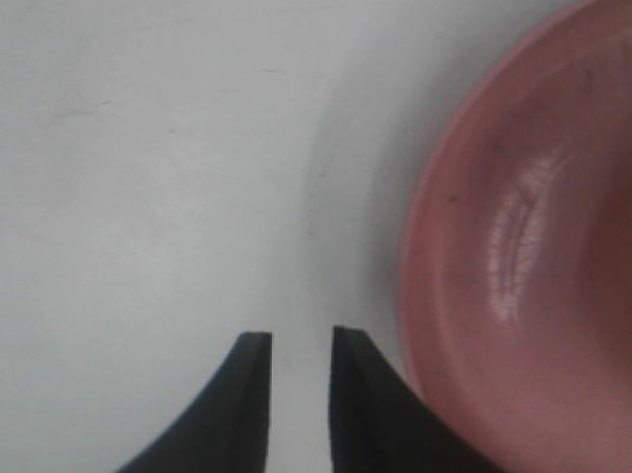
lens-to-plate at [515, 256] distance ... 227 mm.
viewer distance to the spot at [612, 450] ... 234 mm.
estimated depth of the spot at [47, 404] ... 241 mm.
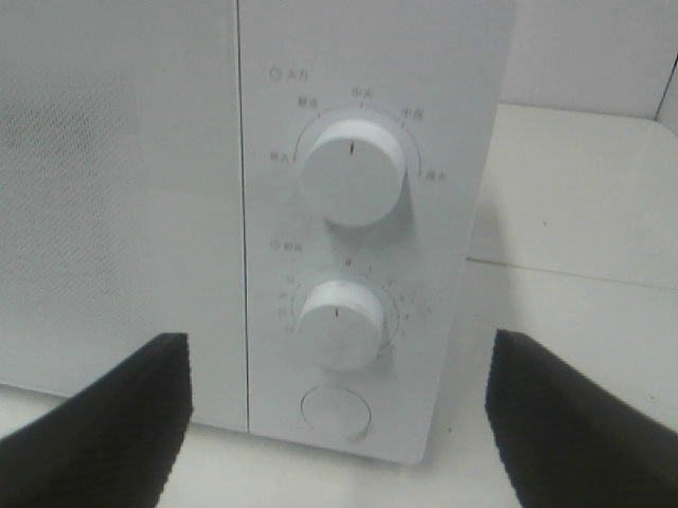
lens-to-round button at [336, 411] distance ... 270 mm.
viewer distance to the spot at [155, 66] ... 202 mm.
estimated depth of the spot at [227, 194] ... 222 mm.
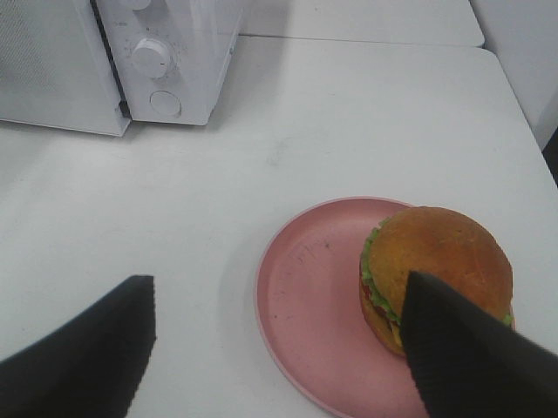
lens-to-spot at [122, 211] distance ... 465 mm.
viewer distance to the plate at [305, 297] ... 393 mm.
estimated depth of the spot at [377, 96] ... 600 mm.
